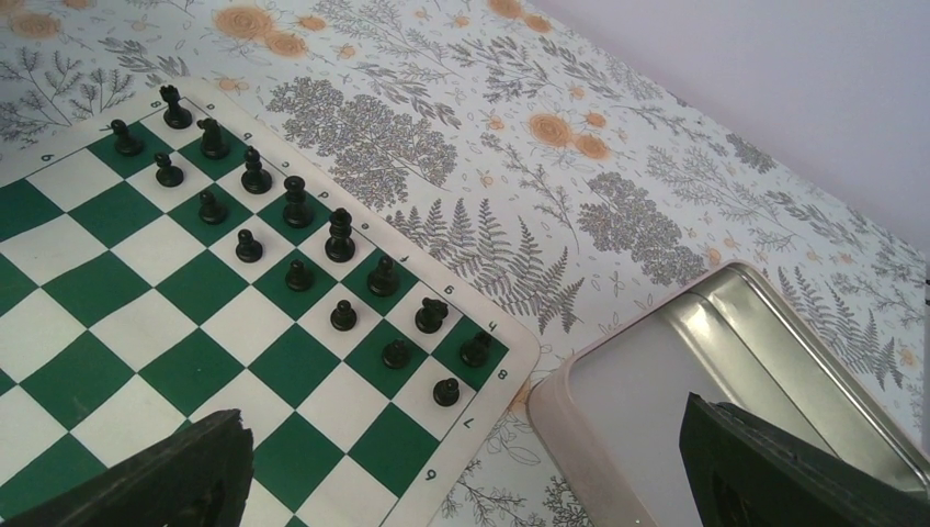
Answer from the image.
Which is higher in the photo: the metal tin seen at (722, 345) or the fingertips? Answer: the metal tin seen at (722, 345)
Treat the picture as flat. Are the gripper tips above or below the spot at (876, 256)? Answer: below
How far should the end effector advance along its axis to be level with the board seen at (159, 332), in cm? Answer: 14.3
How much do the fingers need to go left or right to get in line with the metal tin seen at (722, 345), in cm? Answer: right by 18.2
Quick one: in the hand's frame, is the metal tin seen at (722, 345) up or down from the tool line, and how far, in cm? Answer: down by 13.0
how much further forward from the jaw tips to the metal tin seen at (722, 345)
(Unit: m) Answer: 0.224
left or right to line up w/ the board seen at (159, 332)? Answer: left
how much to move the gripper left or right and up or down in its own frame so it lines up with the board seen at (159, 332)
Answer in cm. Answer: left by 17.7 / down by 7.2
